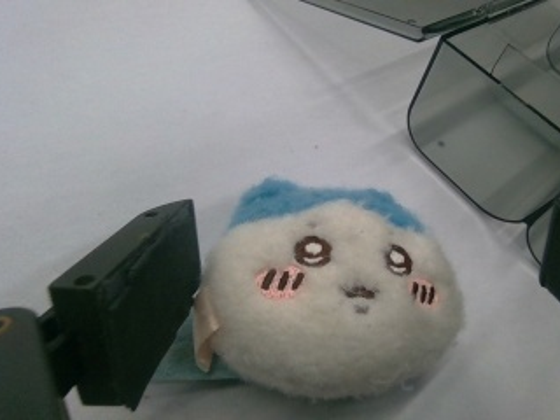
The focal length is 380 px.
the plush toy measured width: 6 cm.
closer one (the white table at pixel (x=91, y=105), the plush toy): The plush toy.
